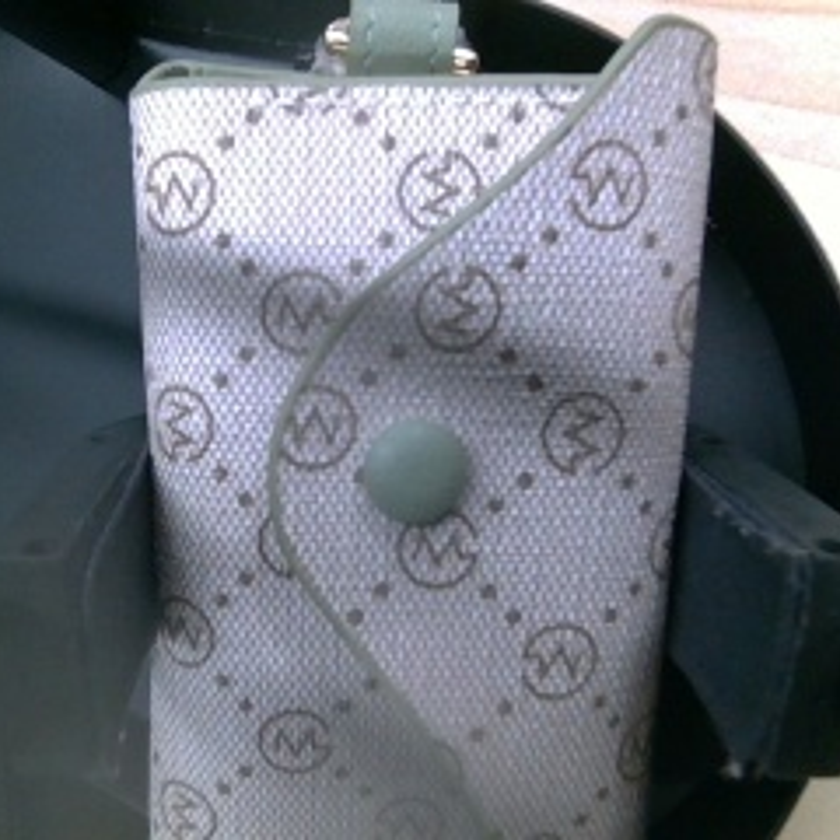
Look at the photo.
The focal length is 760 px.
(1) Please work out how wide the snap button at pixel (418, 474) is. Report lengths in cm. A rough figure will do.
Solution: around 1 cm
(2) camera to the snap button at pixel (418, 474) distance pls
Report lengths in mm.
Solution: around 75 mm
